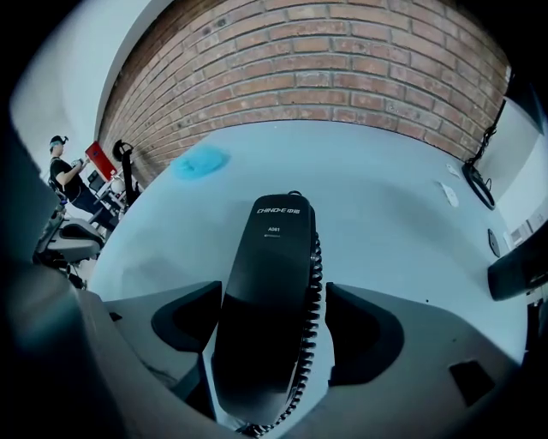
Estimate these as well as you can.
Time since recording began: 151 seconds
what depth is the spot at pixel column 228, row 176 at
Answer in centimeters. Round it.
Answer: 25
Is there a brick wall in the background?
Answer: Yes, there is.
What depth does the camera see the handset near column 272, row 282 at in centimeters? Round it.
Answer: 7
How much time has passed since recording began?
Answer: 151 seconds
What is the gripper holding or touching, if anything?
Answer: A black corded telephone is between the gripper's jaws, and it appears to be held or touched by them.
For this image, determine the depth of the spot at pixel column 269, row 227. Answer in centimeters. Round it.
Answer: 10
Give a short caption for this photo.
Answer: Wrist-camera view of a tabletop indoors
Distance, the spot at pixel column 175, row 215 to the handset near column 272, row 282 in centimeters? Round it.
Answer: 24
